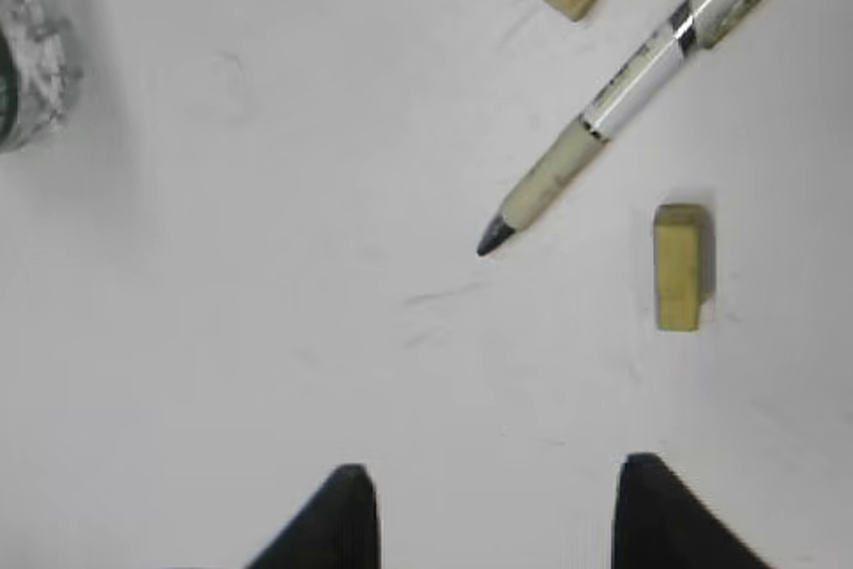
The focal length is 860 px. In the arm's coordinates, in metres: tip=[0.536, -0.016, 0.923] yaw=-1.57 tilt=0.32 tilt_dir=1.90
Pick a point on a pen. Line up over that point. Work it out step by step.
Pen: at (723, 11)
Going straight down, the gripper lands at: (645, 180)
Offset right in the image ≈ 0.015 m
Offset up in the image ≈ 0.045 m
Image right, in the arm's axes = (cos(yaw), sin(yaw)) = (cos(-1.57), sin(-1.57)) = (0.001, -1.000)
Image up, in the arm's axes = (-sin(yaw), cos(yaw)) = (1.000, 0.001)
Move = offset right × image right + offset up × image up = 0.015 × (0.001, -1.000) + 0.045 × (1.000, 0.001) = (0.045, -0.015) m
New position = tip + move = (0.536, -0.016) + (0.045, -0.015) = (0.581, -0.031) m
Length of the move = √(0.045² + (-0.015)²) = 0.047 m
Lined up before the move (within 0.02 m)? 0.047 ≥ 0.02, so no
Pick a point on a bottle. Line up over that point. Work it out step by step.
Bottle: at (9, 64)
Going straight down, the gripper lands at: (645, 180)
Offset right in the image ≈ -0.182 m
Offset up in the image ≈ 0.025 m
Image right, in the arm's axes = (cos(yaw), sin(yaw)) = (cos(-1.57), sin(-1.57)) = (0.001, -1.000)
Image up, in the arm's axes = (-sin(yaw), cos(yaw)) = (1.000, 0.001)
Move = offset right × image right + offset up × image up = -0.182 × (0.001, -1.000) + 0.025 × (1.000, 0.001) = (0.025, 0.182) m
New position = tip + move = (0.536, -0.016) + (0.025, 0.182) = (0.561, 0.166) m
Length of the move = √(0.025² + 0.182²) = 0.184 m
Lined up before the move (within 0.02 m)? 0.184 ≥ 0.02, so no
